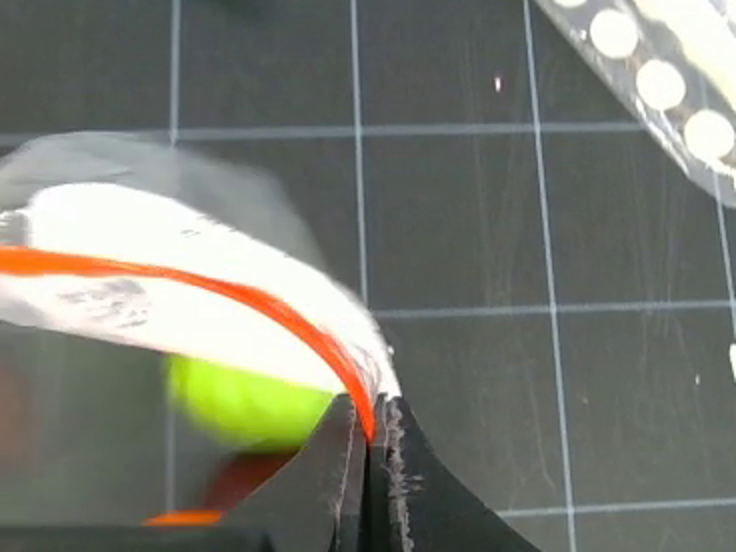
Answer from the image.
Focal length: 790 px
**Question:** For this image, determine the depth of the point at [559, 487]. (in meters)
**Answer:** 0.408 meters

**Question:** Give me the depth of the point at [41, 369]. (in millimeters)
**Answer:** 413 millimeters

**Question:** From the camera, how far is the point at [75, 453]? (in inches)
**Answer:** 15.9 inches

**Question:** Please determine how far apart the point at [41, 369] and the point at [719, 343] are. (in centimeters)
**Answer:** 36.9 centimeters

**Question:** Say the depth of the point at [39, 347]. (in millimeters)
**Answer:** 416 millimeters

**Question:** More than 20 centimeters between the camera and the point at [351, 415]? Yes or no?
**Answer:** No

